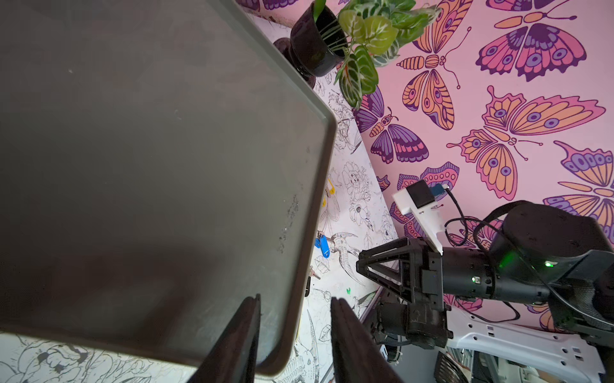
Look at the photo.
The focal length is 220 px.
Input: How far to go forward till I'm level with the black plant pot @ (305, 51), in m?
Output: 0.337 m.
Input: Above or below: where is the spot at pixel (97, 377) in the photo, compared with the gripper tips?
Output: Below.
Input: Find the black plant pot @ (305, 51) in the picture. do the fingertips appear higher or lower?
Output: Lower.
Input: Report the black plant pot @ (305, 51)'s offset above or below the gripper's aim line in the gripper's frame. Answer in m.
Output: 0.116 m up.
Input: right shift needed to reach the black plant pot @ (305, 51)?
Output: Yes.
